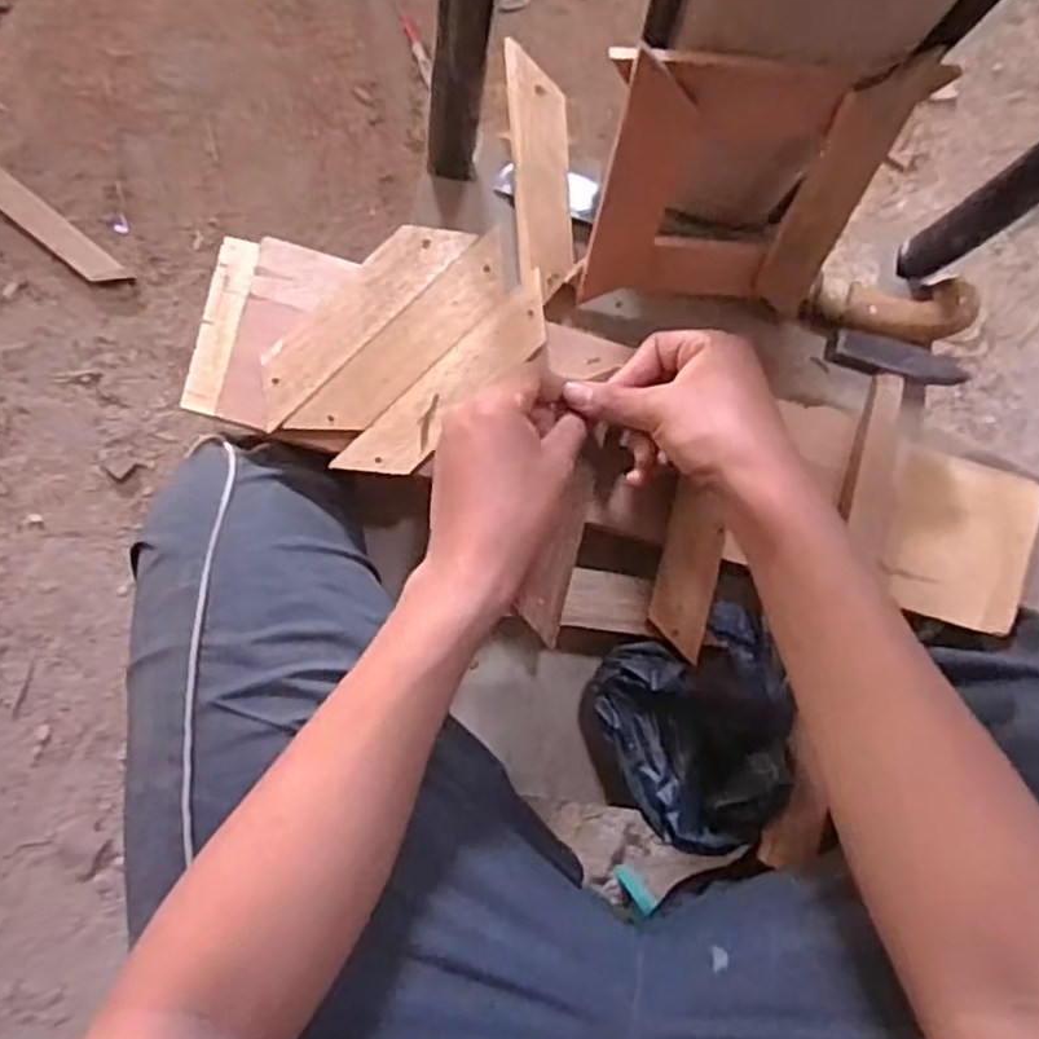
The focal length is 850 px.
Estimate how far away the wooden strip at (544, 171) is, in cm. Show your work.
Edge pixels: (527, 54), (546, 304)
Real size ≈ 16.4 cm
Apparent size = √((546 - 527)² + (304 - 54)²) = 251 px
Distance = focal length × real size / apparent size = 850 × 16.4 / 251 = 55.5 cm
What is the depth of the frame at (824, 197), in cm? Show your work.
Edge pixels: (617, 67), (958, 70)
Real size ≈ 20.0 cm
Apparent size = √((958 - 617)² + (70 - 67)²) = 341 px
Distance = focal length × real size / apparent size = 850 × 20.0 / 341 = 49.9 cm
